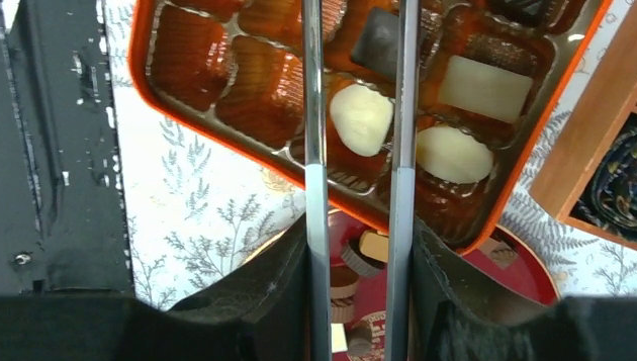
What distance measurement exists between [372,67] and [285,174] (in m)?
0.06

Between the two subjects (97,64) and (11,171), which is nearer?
(97,64)

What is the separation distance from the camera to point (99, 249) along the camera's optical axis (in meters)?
0.36

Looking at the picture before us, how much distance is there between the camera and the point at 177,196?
1.116ft

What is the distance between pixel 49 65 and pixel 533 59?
299 millimetres

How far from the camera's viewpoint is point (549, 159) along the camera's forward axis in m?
0.32

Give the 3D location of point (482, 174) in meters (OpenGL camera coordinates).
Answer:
(0.069, 0.003, -0.178)

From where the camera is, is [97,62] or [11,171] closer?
[97,62]

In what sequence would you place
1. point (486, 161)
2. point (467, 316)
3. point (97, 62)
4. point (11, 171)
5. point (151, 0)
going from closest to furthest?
point (467, 316)
point (486, 161)
point (151, 0)
point (97, 62)
point (11, 171)

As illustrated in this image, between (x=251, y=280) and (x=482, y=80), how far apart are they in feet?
0.43

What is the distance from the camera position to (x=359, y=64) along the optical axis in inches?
7.86

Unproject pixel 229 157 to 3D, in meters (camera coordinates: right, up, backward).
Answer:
(-0.064, 0.017, -0.327)

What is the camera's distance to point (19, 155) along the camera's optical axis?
0.33m

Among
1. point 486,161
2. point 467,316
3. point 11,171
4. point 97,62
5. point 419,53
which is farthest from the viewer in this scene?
point 11,171

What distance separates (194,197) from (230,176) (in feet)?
0.11

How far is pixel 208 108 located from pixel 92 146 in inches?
6.15

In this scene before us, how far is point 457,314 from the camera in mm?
68

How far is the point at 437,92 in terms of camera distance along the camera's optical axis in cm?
18.3

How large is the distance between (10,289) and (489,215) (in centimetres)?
37.4

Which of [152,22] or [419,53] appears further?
[152,22]

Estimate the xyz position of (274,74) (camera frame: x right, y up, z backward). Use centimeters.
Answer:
(-2.2, 5.5, -22.9)

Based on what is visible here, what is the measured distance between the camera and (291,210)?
1.127 feet

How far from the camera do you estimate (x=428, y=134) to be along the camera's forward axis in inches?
7.42
